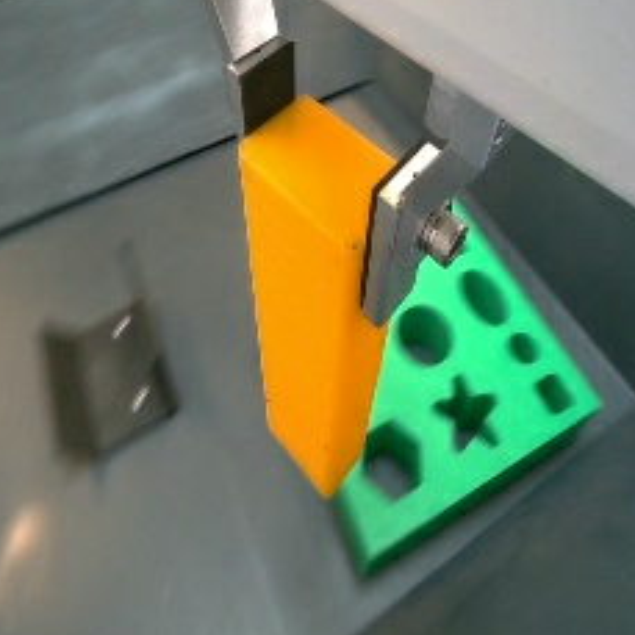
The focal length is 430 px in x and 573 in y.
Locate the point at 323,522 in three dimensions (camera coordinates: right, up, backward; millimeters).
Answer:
(5, -136, -381)

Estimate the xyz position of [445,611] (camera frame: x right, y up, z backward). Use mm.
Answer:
(94, -163, -320)

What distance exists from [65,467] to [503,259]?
503 millimetres

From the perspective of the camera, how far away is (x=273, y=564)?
365mm

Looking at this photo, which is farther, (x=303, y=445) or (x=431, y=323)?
(x=431, y=323)

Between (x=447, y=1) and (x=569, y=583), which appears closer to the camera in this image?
(x=447, y=1)

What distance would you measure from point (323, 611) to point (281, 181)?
0.299 metres

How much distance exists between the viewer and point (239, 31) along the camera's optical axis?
13.4cm

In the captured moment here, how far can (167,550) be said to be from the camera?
368 millimetres

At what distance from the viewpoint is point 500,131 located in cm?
9.4

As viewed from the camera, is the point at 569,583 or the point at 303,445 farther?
the point at 569,583

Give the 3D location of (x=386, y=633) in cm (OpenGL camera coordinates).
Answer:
(5.2, -17.7, -32.2)

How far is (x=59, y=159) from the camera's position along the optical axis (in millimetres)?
549

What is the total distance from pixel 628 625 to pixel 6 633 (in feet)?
1.452

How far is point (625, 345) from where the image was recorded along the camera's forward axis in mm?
441

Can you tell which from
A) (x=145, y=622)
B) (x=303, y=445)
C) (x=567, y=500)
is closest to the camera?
(x=303, y=445)

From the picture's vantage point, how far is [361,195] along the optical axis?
0.441 feet

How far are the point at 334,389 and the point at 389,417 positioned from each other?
21.2cm

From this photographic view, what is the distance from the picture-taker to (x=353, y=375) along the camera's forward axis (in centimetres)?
17.6

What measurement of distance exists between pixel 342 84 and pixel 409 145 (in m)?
0.139

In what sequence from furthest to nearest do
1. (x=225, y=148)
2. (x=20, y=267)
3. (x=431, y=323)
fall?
1. (x=225, y=148)
2. (x=20, y=267)
3. (x=431, y=323)

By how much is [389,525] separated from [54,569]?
0.285 metres

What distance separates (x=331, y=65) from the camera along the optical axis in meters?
0.669
